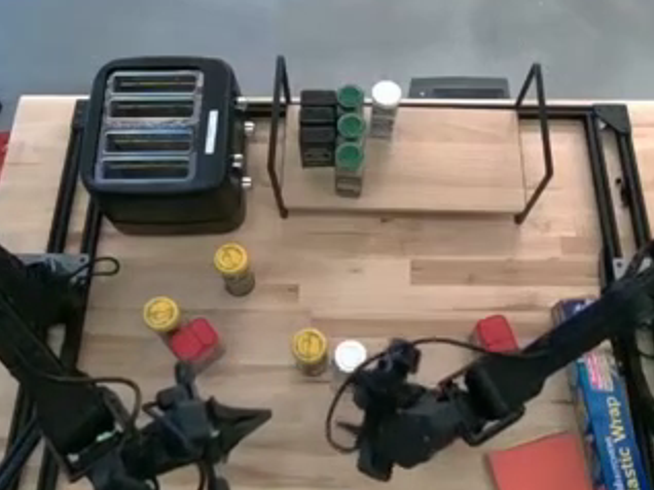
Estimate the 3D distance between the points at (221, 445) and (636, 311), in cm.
47.6
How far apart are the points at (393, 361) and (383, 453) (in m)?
0.12
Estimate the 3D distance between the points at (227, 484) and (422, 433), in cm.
22.4
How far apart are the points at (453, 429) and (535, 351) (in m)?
0.13
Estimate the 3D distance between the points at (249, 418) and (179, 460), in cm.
10.4
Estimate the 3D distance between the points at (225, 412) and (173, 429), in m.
0.08
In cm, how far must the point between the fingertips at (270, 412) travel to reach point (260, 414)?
1.6
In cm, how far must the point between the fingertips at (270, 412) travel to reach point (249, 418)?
2.6
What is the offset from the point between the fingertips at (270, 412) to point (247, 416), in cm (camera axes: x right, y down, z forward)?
-2.6, 0.1, -1.4
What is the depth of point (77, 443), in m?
0.69
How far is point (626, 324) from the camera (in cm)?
66.2
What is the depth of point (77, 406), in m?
0.69
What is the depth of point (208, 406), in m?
0.78
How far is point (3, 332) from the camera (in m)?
0.66
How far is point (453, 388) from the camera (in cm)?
75.8
